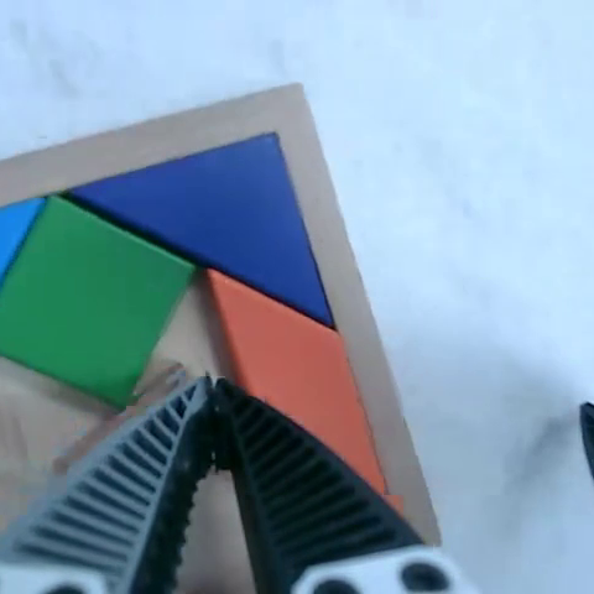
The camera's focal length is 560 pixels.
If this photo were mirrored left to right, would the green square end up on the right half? yes
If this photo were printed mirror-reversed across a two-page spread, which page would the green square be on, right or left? right
